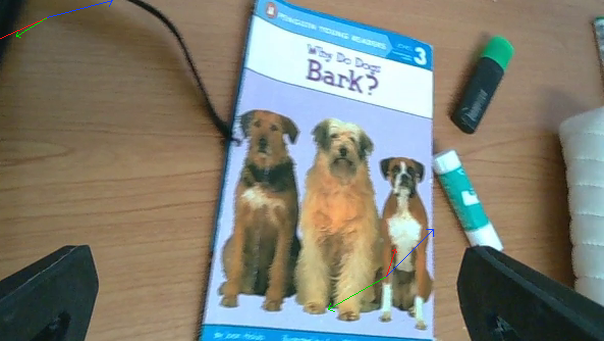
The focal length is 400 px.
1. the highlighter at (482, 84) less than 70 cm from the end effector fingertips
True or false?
true
